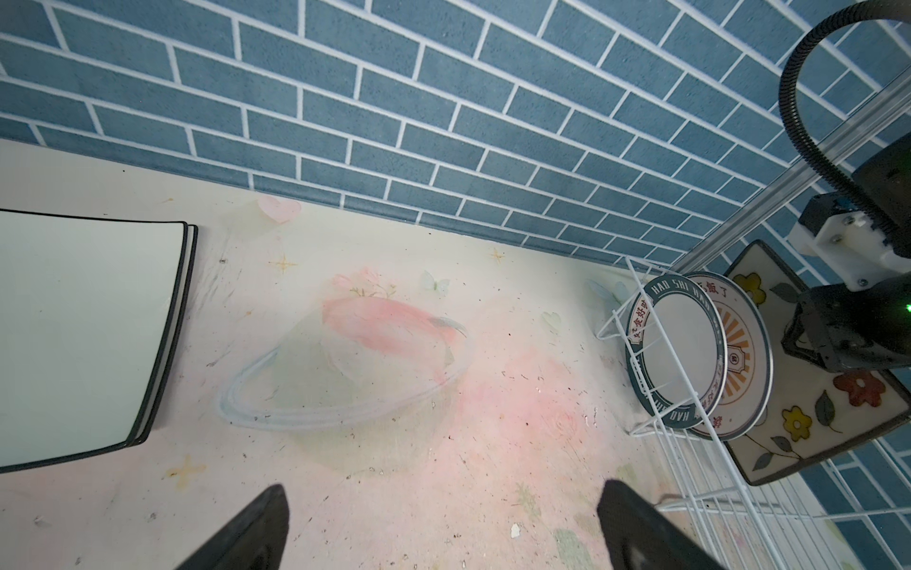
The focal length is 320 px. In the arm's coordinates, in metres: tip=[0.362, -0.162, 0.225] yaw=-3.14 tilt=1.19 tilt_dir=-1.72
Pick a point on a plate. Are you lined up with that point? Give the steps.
Plate: pixel (748, 386)
Where the gripper would land if lowered straight down: (337, 562)
Gap right in the picture ≈ 0.390 m
Gap up in the picture ≈ 0.140 m
Picture right, in the arm's axes = (cos(yaw), sin(yaw)) = (cos(-3.14), sin(-3.14)) = (-1.000, -0.002)
Picture up, in the arm's axes = (-sin(yaw), cos(yaw)) = (0.002, -1.000)
Move = gap right × picture right + gap up × picture up = 0.390 × (-1.000, -0.002) + 0.140 × (0.002, -1.000) = (-0.390, -0.141) m
New position = tip + move = (0.362, -0.162) + (-0.390, -0.141) = (-0.028, -0.303) m
Distance to move = √((-0.390)² + (-0.141)²) = 0.415 m
Lined up (within 0.02 m)? 0.415 ≥ 0.02, so no
